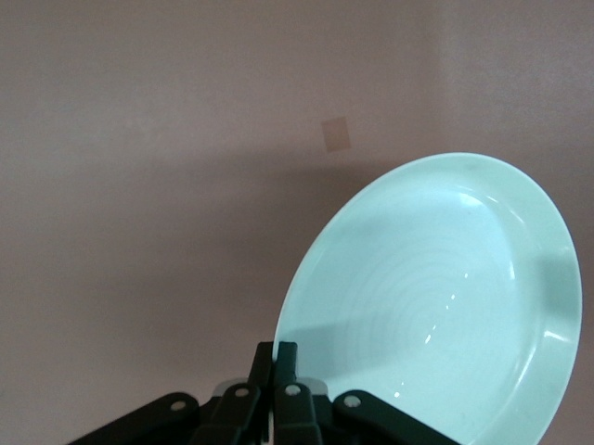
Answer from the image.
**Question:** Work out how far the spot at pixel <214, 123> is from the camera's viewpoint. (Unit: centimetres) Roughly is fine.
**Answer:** As far as I can tell, the spot at pixel <214, 123> is 37 centimetres from the camera.

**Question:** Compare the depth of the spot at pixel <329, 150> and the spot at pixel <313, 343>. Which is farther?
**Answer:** For the spot at pixel <329, 150> versus the spot at pixel <313, 343>, the deeper object is the spot at pixel <329, 150>.

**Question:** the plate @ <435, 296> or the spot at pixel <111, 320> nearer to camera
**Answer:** Comparing the plate @ <435, 296> and the spot at pixel <111, 320>, the smaller distance from the camera belongs to the plate @ <435, 296>.

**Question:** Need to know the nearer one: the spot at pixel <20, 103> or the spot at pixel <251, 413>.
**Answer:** Of the spot at pixel <251, 413> and the spot at pixel <20, 103>, the one nearer the lens is the spot at pixel <251, 413>.

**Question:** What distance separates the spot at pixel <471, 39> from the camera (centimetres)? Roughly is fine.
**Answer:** The spot at pixel <471, 39> appears at a camera distance of 29 centimetres.

